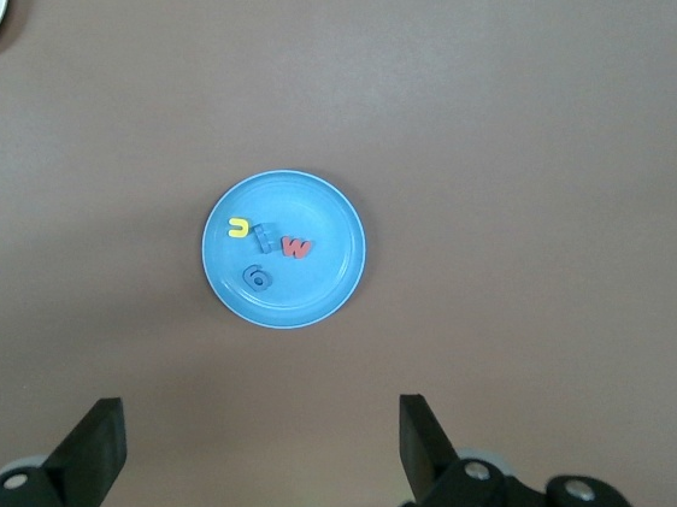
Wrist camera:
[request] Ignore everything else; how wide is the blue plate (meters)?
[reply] It's about 0.198 m across.
